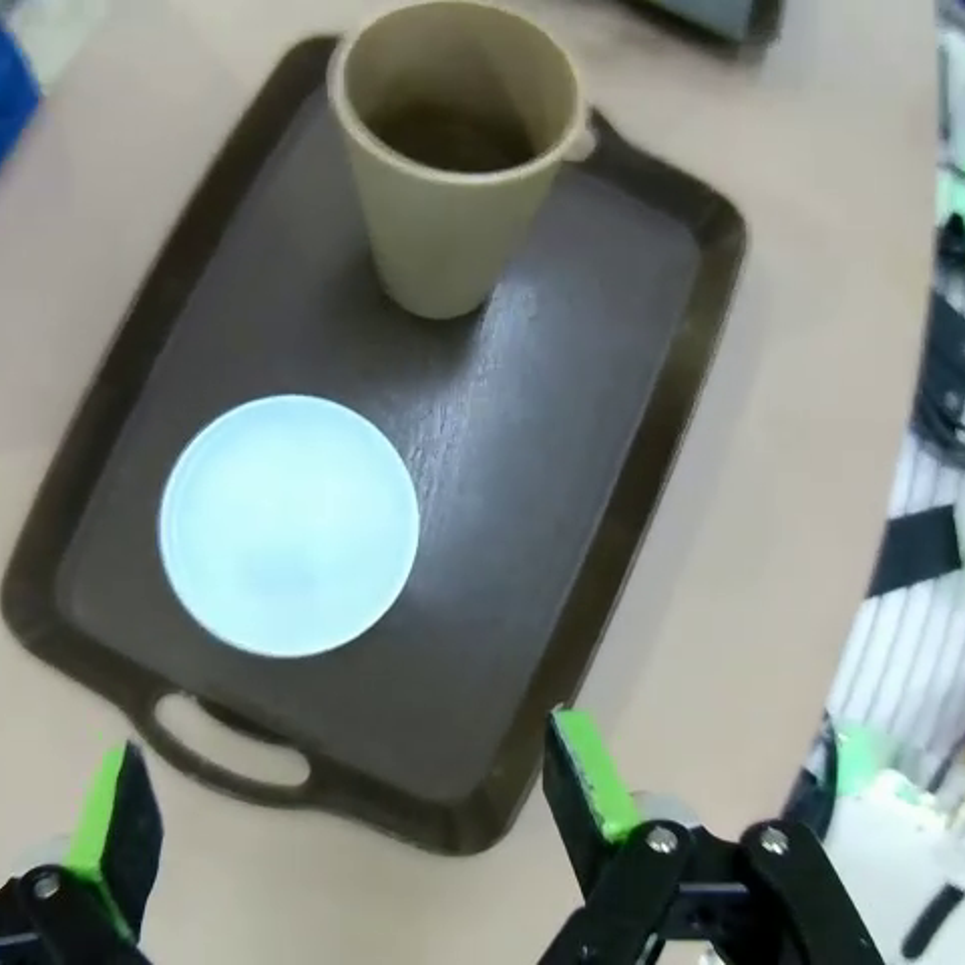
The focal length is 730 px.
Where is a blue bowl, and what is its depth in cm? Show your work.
Location: (290, 527)
Edges: (196, 620), (380, 435)
Span in pixels = sqrt((380 - 196)^2 + (620 - 435)^2) = 261 px
Actual span: about 11.6 cm
Distance from the camera = focal length * actual span / span in pixels = 730 * 11.6 / 261 = 32.4 cm
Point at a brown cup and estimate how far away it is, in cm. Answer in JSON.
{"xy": [455, 151], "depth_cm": 32.1}
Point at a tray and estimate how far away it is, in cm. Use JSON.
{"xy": [586, 503], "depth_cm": 37.3}
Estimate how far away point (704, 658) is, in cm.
37.0
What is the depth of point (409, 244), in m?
0.280
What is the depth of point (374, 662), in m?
0.362
